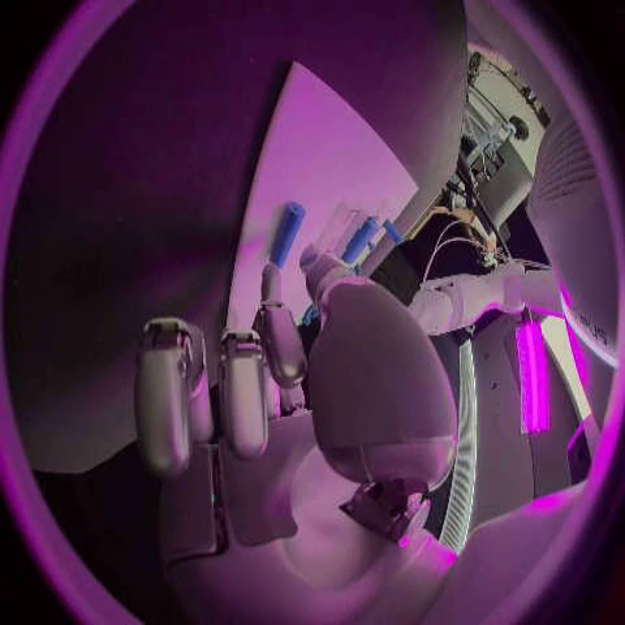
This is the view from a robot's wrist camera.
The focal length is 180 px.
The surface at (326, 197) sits 5.9 inches from the camera.
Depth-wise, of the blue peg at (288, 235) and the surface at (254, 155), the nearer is the surface at (254, 155).
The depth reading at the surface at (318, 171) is 4.7 inches.
